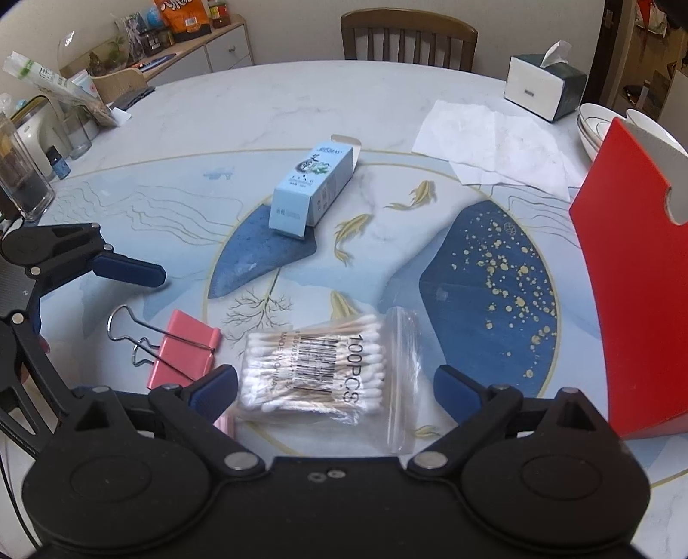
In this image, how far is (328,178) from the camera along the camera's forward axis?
0.722 ft

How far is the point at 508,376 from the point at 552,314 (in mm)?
60

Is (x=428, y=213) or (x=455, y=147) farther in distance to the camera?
(x=455, y=147)

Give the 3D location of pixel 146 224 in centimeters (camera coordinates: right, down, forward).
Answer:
(-17.8, -6.5, 25.5)

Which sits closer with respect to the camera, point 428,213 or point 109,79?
point 428,213

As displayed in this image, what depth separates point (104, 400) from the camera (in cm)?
7.4

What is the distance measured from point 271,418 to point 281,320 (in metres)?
0.060

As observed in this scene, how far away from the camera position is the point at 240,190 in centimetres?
26.5

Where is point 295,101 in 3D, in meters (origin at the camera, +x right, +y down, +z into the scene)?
(-0.055, -0.249, 0.358)

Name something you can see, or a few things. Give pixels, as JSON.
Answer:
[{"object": "wooden chair", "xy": [408, 21]}]

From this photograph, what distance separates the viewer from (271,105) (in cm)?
35.8

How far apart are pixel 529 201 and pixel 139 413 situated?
0.304 meters

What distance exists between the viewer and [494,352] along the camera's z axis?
173 mm

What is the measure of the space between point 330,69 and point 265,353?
0.471m

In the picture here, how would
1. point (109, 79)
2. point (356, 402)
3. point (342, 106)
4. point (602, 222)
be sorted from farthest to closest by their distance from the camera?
point (109, 79) → point (342, 106) → point (602, 222) → point (356, 402)

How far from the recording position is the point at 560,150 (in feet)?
0.927

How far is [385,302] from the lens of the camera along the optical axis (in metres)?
0.196

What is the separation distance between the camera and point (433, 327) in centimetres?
18.5
